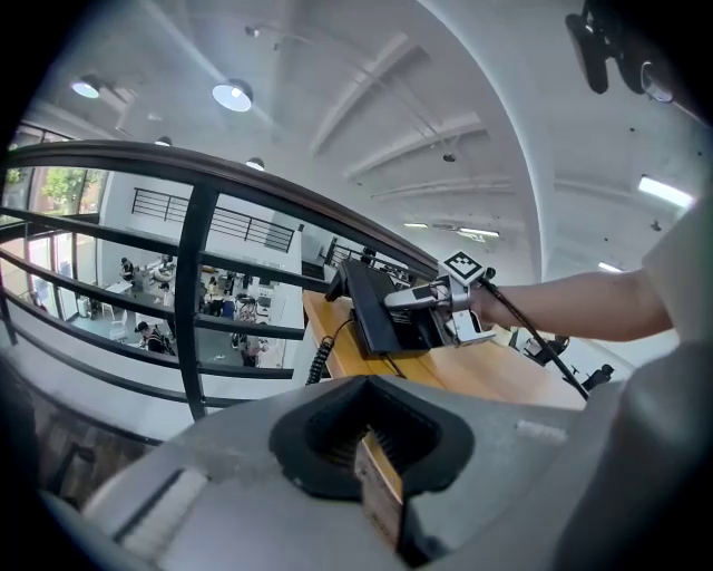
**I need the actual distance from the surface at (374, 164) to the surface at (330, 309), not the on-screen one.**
4.814 m

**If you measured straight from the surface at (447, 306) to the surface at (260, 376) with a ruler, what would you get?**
0.614 m

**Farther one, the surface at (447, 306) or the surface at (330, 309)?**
The surface at (330, 309)

